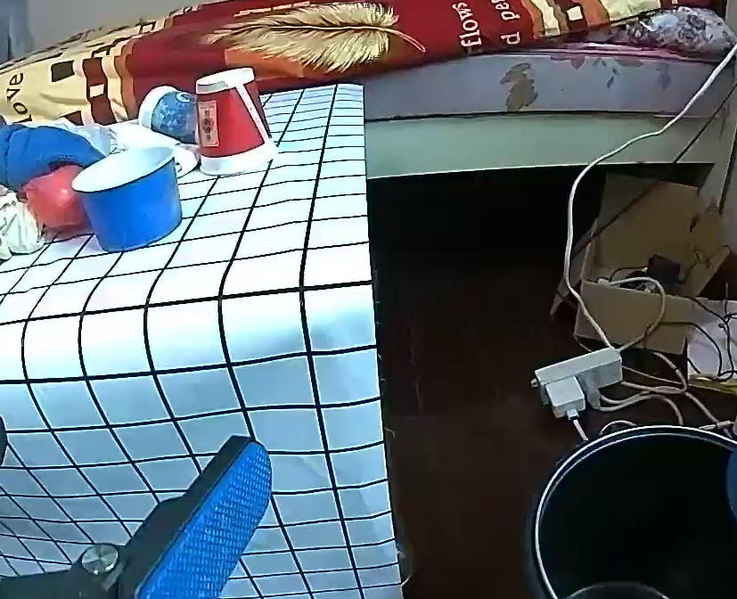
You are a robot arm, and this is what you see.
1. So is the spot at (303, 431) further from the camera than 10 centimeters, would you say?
Yes.
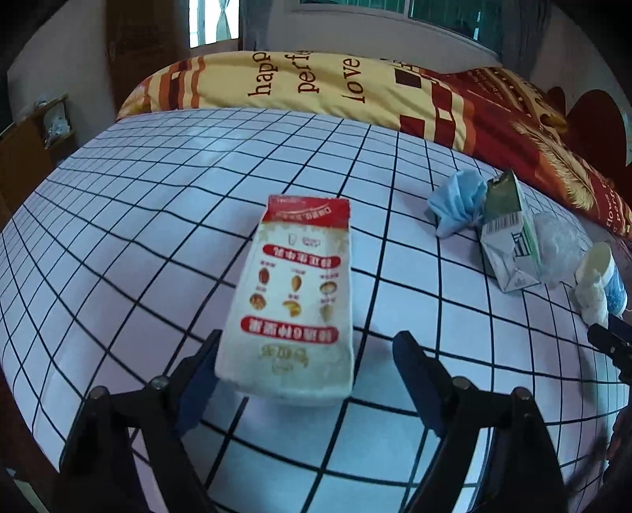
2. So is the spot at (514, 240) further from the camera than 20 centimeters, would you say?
No.
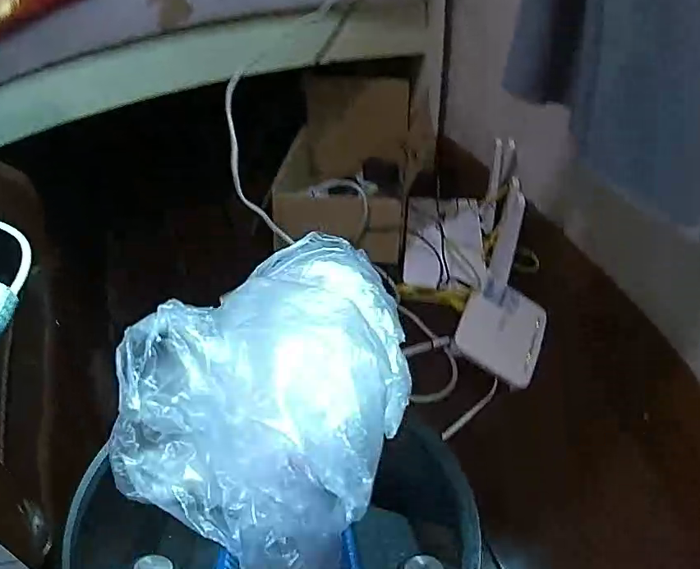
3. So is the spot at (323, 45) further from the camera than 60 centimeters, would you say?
Yes.
